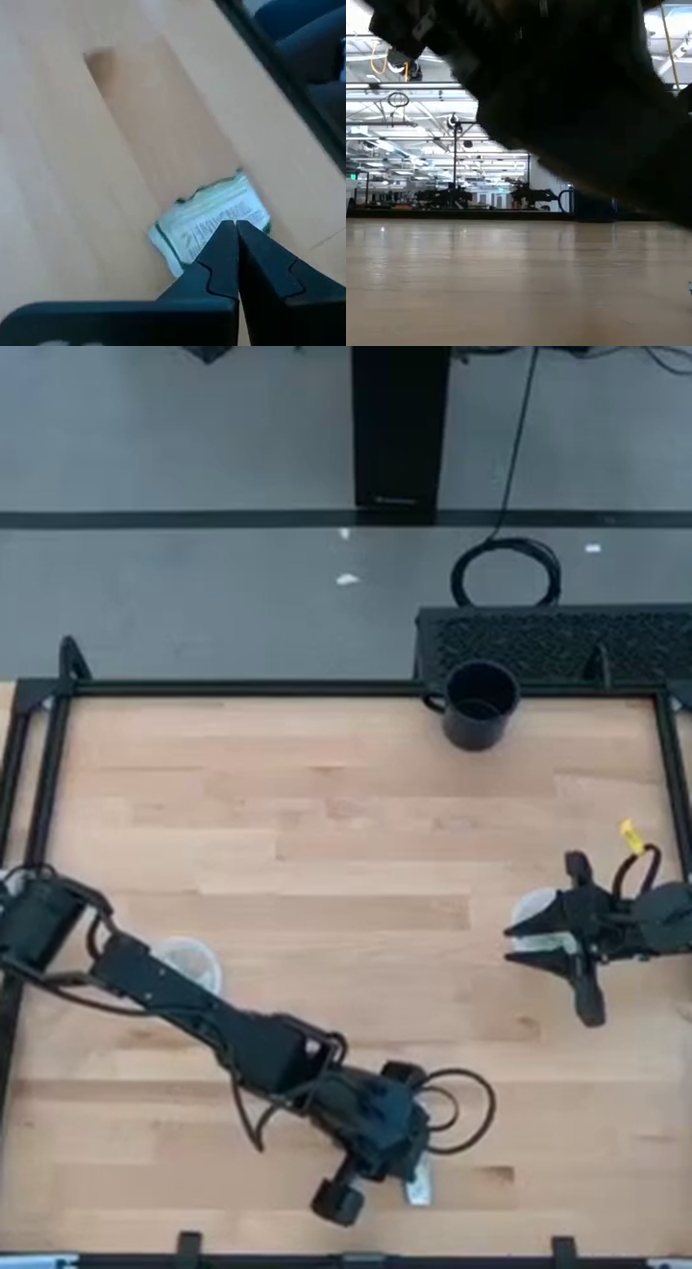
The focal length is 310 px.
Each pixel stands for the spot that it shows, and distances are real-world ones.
pixel (75,174) to pixel (276,214) dist: 0.088 metres.
camera-to-pixel (8,45) distance: 0.168 metres.
pixel (327,283) observed depth: 0.060 metres.
